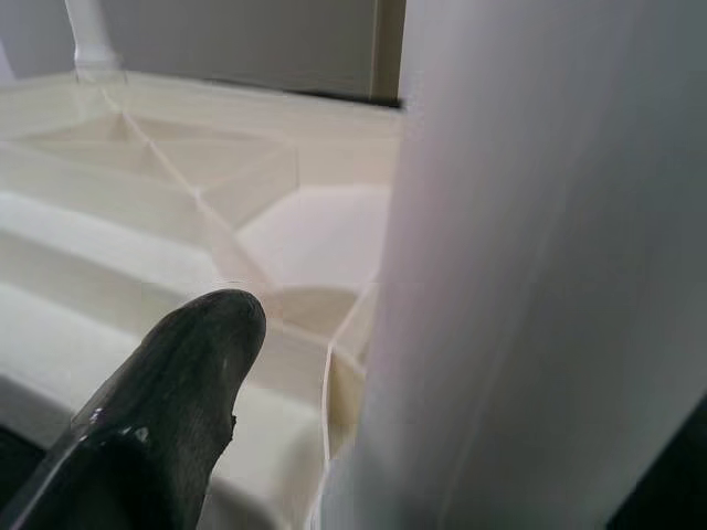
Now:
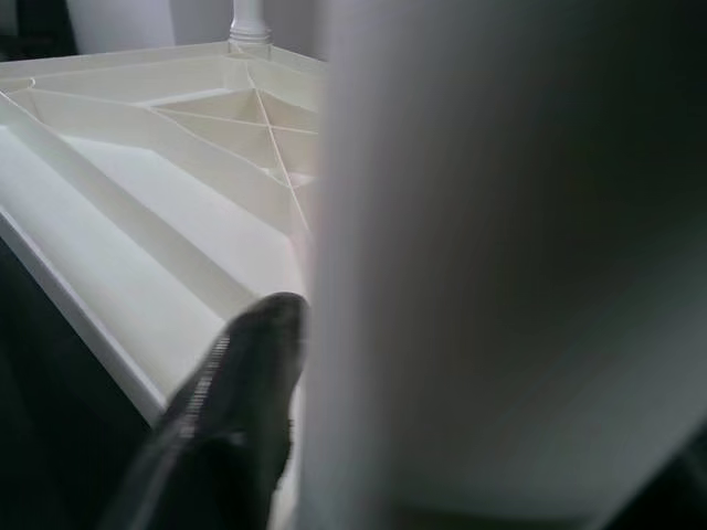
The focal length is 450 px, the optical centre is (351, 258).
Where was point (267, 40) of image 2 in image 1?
[121, 66]
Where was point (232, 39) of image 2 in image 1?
[79, 69]
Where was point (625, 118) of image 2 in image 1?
out of view
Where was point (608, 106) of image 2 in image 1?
out of view
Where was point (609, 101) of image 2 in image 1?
out of view
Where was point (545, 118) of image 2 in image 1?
out of view
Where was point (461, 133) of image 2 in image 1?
out of view
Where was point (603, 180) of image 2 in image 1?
out of view
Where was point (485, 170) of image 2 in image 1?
out of view
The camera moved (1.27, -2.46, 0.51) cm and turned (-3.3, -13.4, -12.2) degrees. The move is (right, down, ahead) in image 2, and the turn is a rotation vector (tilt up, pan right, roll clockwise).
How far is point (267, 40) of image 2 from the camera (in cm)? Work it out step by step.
Match in image 1: (121, 66)
Lens distortion: small
Corrected for the turn = (121, 66) rotated by (3.3, 13.4, 12.2) degrees = (281, 19)
Disparity in y = 19 - 40 = -21 px
Pixels from centre = 19 - 258 = -239 px
Depth = (focal length * move down - pixels from centre * move ahead) / disparity = (450 * (-2.46) - (-239) * 0.51) / (-21) = (-1107 - (-121.89)) / (-21) = -985.11 / (-21) = 46.9 cm
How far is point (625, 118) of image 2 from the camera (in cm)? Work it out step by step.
Match in image 1: out of view, so can't triangulate
Estimated depth ≈ 3.9 cm
